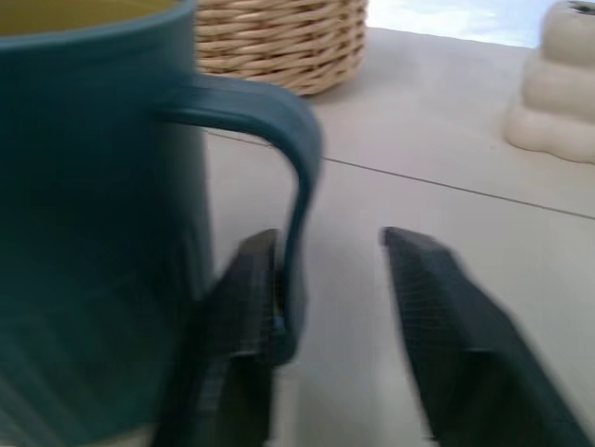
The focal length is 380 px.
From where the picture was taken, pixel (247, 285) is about 7 centimetres away.
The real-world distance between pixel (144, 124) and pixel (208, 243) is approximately 4 centimetres.
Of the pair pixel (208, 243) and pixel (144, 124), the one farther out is pixel (208, 243).
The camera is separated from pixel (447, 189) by 23 centimetres.
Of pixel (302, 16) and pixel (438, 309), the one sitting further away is pixel (302, 16).
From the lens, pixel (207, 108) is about 6 centimetres away.
